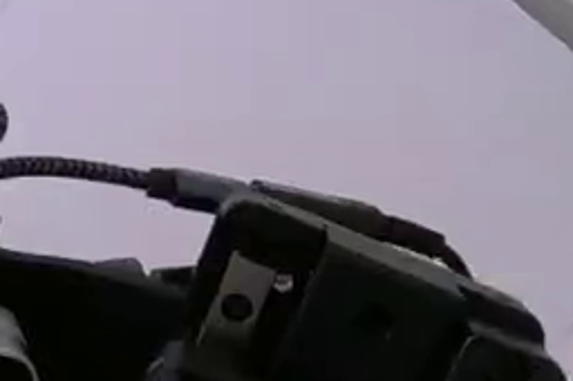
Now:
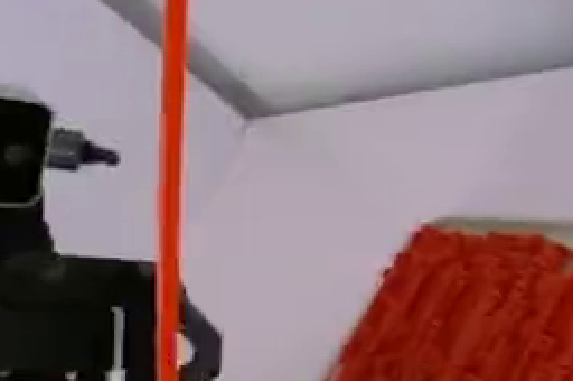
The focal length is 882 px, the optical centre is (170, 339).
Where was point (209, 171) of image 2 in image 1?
out of view
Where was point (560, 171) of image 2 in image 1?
out of view
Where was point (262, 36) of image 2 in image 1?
out of view
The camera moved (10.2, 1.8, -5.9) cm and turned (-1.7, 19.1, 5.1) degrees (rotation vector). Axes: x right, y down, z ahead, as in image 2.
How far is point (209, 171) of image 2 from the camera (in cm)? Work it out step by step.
Match in image 1: out of view, so can't triangulate
Depth ≈ 97.4 cm
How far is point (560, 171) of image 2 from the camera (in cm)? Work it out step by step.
Match in image 1: out of view, so can't triangulate
Depth ≈ 52.6 cm
